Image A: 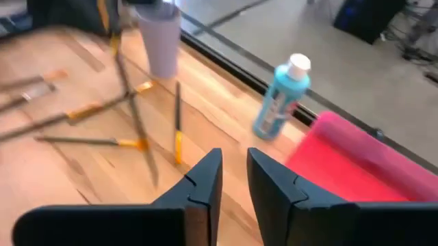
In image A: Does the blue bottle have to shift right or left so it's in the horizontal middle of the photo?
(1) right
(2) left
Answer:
(2) left
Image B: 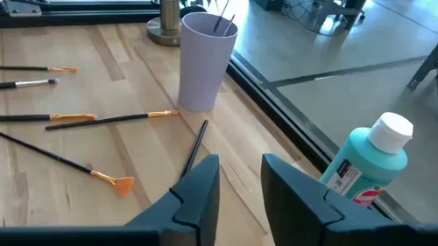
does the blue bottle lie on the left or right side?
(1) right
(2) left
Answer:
(1) right
